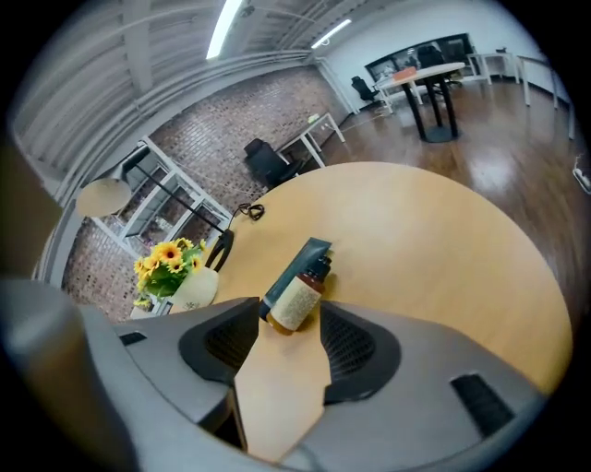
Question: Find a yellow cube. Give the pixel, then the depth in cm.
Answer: No yellow cube in this image

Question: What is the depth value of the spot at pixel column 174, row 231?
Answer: About 118.5 centimeters

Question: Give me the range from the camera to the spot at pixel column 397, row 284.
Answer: About 9.2 centimeters

